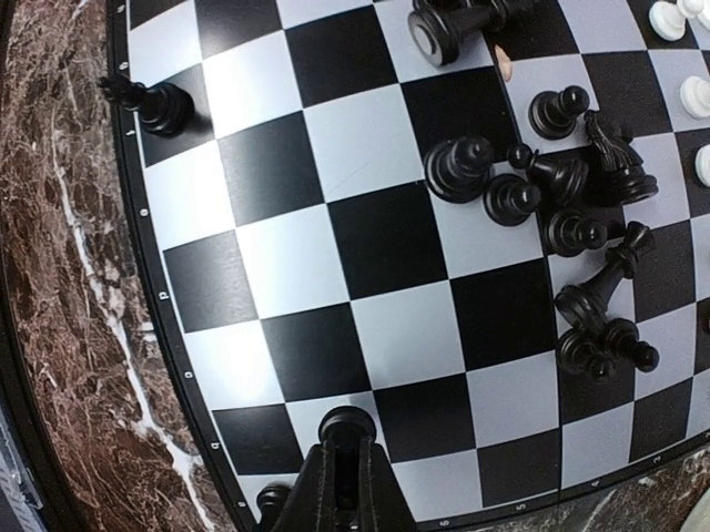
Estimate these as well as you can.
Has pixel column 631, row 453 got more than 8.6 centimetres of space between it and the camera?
yes
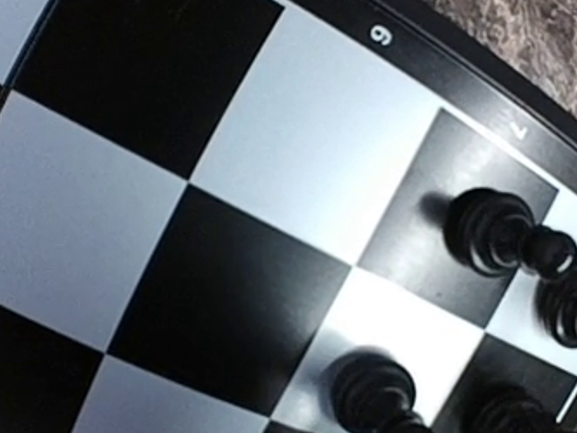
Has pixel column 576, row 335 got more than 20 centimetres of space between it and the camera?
no
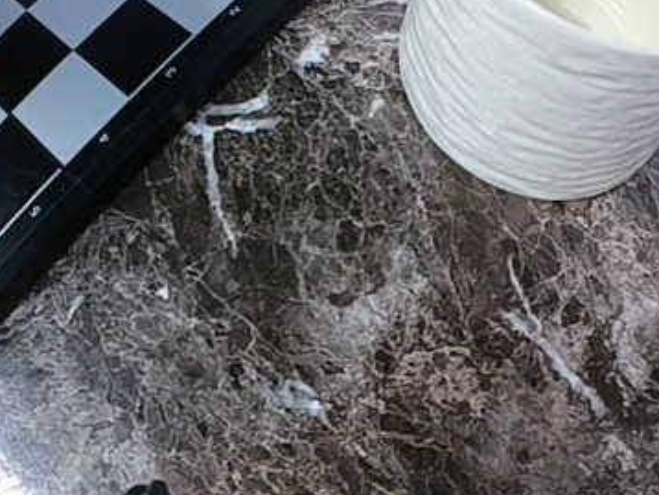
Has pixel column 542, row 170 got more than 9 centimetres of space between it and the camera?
yes
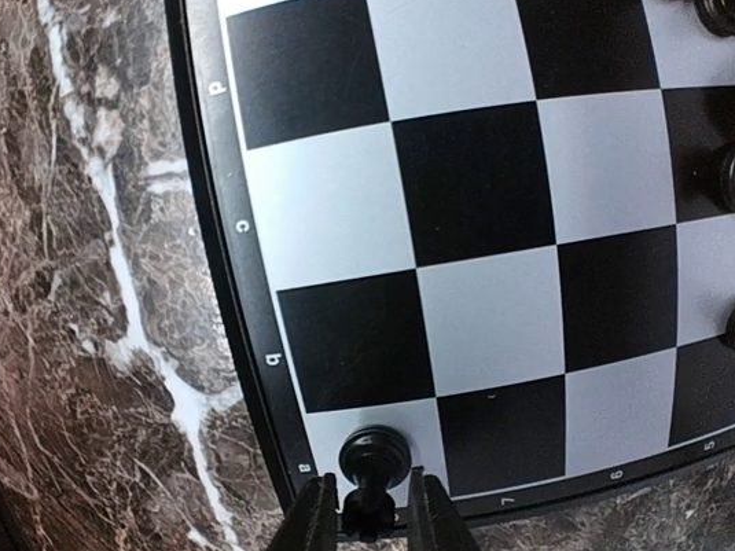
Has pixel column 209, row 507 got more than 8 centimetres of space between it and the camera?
yes
